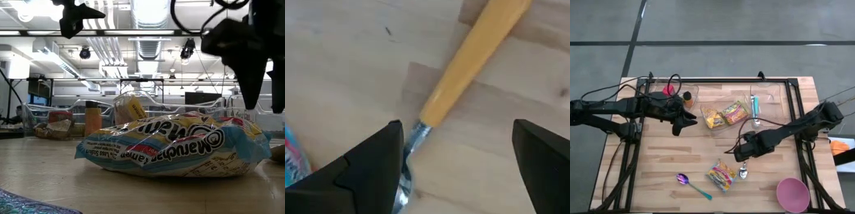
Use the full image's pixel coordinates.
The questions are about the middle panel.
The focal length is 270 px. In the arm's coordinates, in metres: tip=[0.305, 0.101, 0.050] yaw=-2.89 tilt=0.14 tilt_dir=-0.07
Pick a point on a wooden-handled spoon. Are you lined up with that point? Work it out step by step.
Wooden-handled spoon: pixel (474, 54)
Going straight down, the gripper lands at: (469, 89)
Offset right in the picture ≈ 0.003 m
Offset up in the picture ≈ 0.023 m
Picture right, in the arm's axes = (cos(yaw), sin(yaw)) = (cos(-2.89), sin(-2.89)) = (-0.969, -0.249)
Picture up, in the arm's axes = (-sin(yaw), cos(yaw)) = (0.249, -0.969)
Move = offset right * picture right + offset up * picture up = 0.003 * (-0.969, -0.249) + 0.023 * (0.249, -0.969) = (0.003, -0.023) m
New position = tip + move = (0.305, 0.101) + (0.003, -0.023) = (0.308, 0.078) m
Length of the move = sqrt(0.003^2 + (-0.023)^2) = 0.023 m
Lined up (within 0.02 m)? 0.023 >= 0.02, so no
